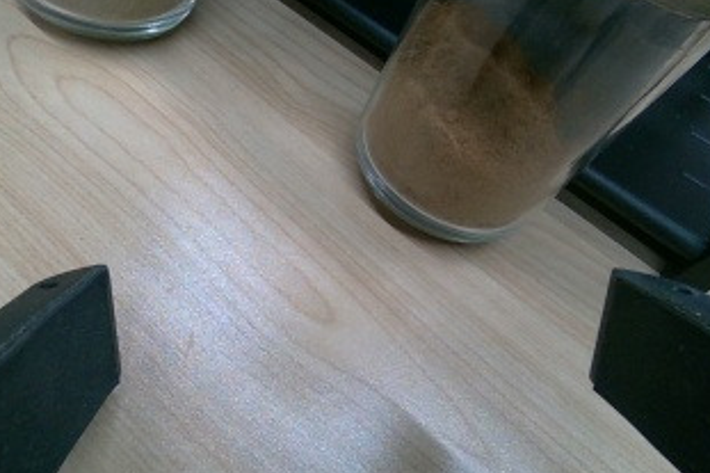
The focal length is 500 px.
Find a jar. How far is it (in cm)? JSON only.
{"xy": [110, 5], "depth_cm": 14.2}
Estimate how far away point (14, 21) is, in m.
0.150
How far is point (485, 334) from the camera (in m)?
0.135
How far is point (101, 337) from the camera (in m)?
0.076
